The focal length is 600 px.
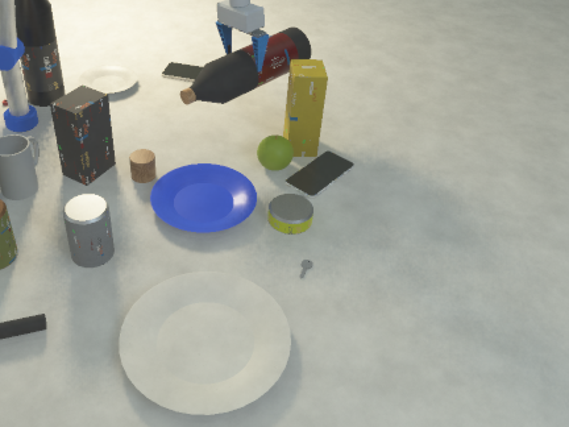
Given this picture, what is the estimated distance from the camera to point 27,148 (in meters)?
1.088

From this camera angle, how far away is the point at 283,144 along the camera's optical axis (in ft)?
4.040

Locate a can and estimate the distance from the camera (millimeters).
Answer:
(290, 214), 1120 millimeters

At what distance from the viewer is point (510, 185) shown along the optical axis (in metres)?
1.301

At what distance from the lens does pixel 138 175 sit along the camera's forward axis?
3.909ft

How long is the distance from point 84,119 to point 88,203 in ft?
0.662

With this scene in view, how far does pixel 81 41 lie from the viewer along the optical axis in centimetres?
164.5

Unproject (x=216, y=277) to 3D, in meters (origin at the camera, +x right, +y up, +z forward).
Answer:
(-0.115, -0.106, 1.015)

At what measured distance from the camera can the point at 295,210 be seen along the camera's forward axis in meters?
1.130

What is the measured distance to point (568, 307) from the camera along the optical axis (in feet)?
3.468

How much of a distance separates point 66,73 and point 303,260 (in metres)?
0.859

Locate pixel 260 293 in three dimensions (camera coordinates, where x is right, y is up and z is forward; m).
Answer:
(-0.042, -0.129, 0.998)

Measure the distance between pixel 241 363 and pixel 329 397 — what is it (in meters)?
0.136

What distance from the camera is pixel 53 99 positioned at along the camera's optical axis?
1382 mm
